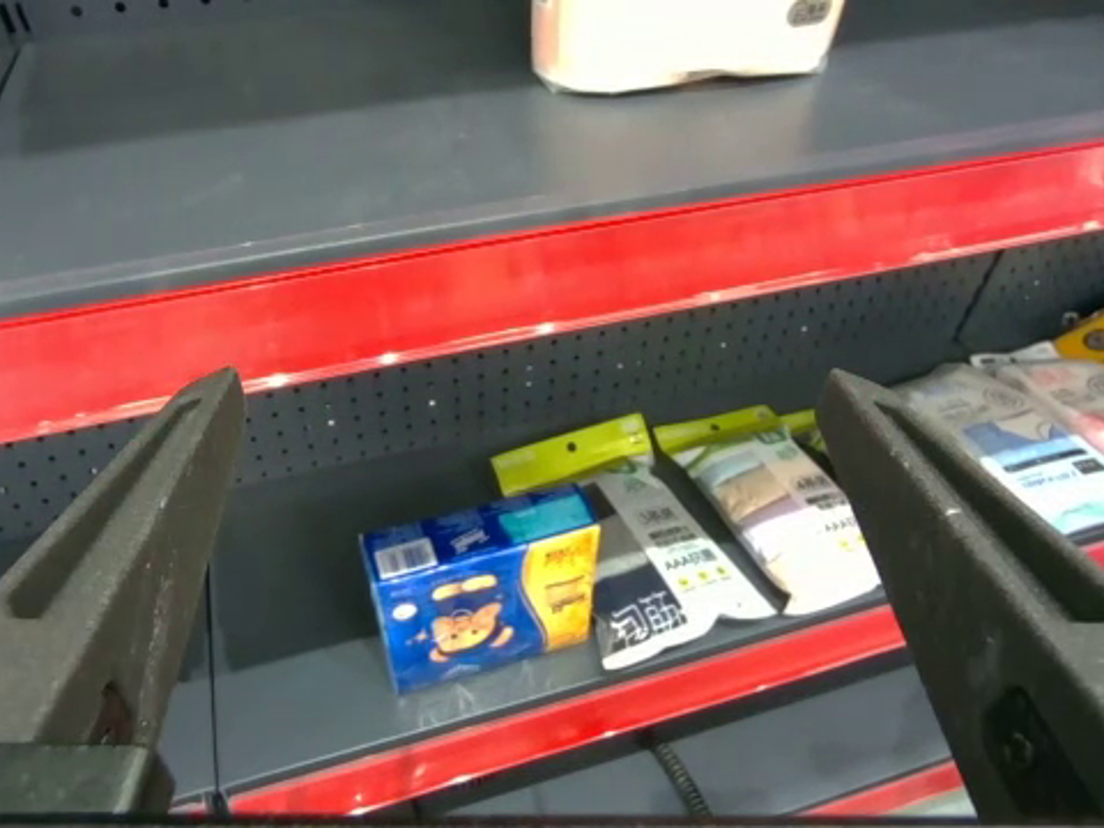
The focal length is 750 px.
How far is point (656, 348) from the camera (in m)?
0.792
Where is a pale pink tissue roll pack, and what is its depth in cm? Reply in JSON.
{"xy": [615, 47], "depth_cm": 35.7}
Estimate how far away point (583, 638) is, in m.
0.603
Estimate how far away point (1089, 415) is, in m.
0.729
